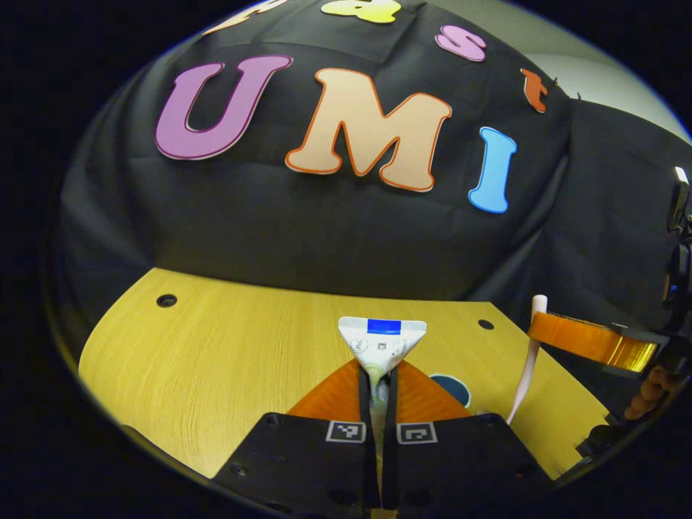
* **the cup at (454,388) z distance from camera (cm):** 25.8
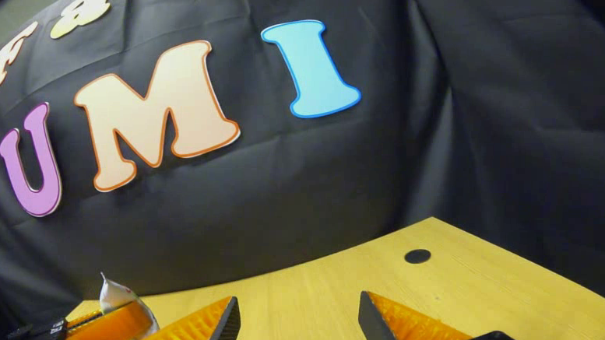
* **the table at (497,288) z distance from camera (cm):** 23.6
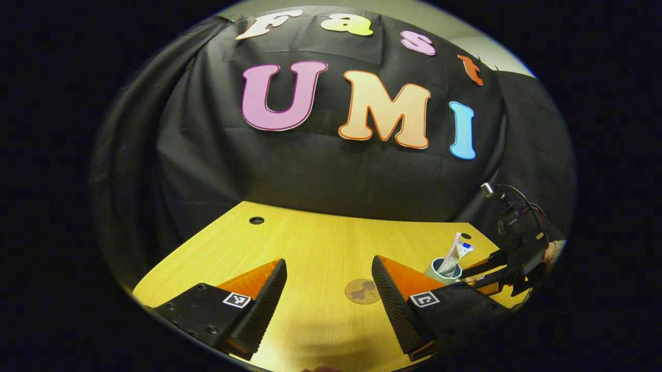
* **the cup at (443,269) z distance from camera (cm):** 25.8
